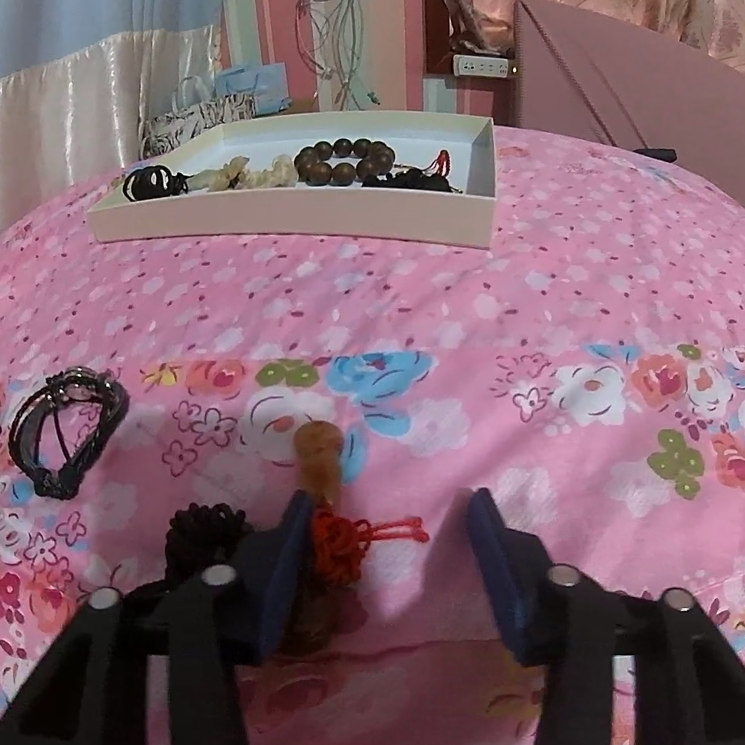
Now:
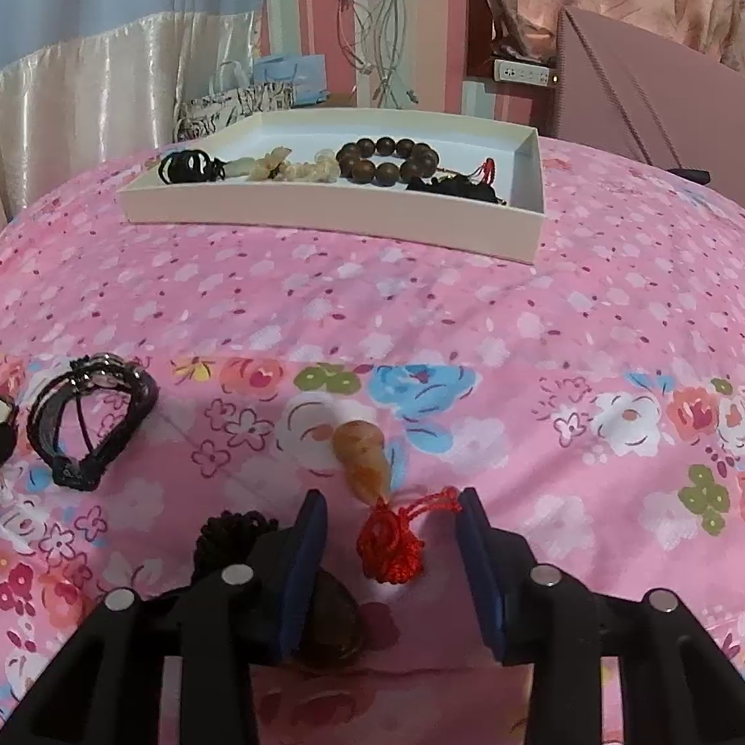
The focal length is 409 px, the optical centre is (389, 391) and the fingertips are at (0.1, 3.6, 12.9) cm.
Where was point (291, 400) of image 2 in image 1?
[252, 396]
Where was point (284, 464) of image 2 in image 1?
[248, 457]
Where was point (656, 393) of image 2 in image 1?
[620, 363]
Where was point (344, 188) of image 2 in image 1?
[299, 190]
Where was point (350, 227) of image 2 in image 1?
[308, 228]
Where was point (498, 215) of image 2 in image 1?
[451, 203]
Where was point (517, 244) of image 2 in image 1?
[472, 230]
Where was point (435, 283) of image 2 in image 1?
[391, 274]
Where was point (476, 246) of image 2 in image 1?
[432, 235]
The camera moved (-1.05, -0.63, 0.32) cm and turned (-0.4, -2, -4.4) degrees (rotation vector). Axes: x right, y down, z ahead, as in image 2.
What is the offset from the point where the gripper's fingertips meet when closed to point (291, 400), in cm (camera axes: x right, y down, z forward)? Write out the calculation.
Match in image 1: (252, 396)
Lens distortion: too large to triangulate
Estimated depth ~ 15.6 cm
Right of the camera = (x - centre x) * depth / focal length = (291 - 389) * 15.6 / 409 = -3.7 cm
Down from the camera = (y - centre y) * depth / focal length = (400 - 391) * 15.6 / 409 = 0.3 cm
Offset = (right, down, depth) - fingertips = (-3.7, 0.3, 15.6) - (0.1, 3.6, 12.9) = (-3.8, -3.3, 2.7) cm
If I closed now, would that point be between the fingertips? no
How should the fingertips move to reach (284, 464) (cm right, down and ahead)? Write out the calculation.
Match in image 1: (248, 457)
Lens distortion: too large to triangulate
Estimated depth ~ 13.8 cm
Right of the camera ~ -3.7 cm
Down from the camera ~ 2.6 cm
Offset = (right, down, depth) - fingertips = (-3.7, 2.6, 13.8) - (0.1, 3.6, 12.9) = (-3.8, -1.0, 0.9) cm
If I closed now, would that point be between the fingertips? maybe
